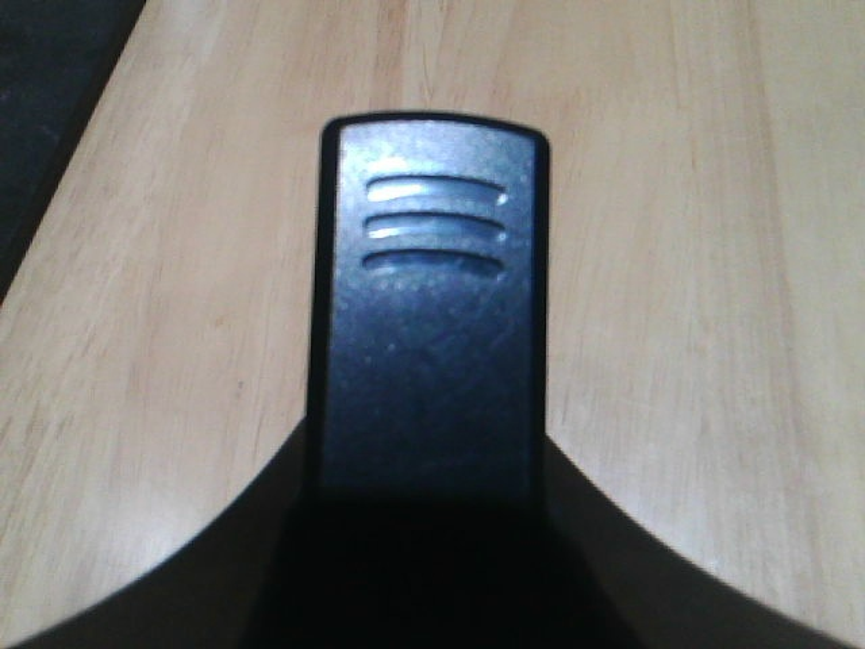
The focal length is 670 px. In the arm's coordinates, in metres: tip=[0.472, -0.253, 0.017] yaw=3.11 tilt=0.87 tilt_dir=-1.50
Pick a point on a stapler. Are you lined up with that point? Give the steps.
Stapler: pixel (430, 310)
Going straight down, the gripper lands at: (419, 463)
Offset right in the image ~ 0.006 m
Offset up in the image ~ 0.006 m
Image right, in the arm's axes = (cos(yaw), sin(yaw)) = (cos(3.11), sin(3.11)) = (-1.000, 0.032)
Image up, in the arm's axes = (-sin(yaw), cos(yaw)) = (-0.032, -1.000)
Move = offset right * image right + offset up * image up = 0.006 * (-1.000, 0.032) + 0.006 * (-0.032, -1.000) = (-0.006, -0.006) m
New position = tip + move = (0.472, -0.253) + (-0.006, -0.006) = (0.466, -0.259) m
Length of the move = sqrt((-0.006)**2 + (-0.006)**2) = 0.008 m
Lined up (within 0.02 m)? 0.008 < 0.02, so yes
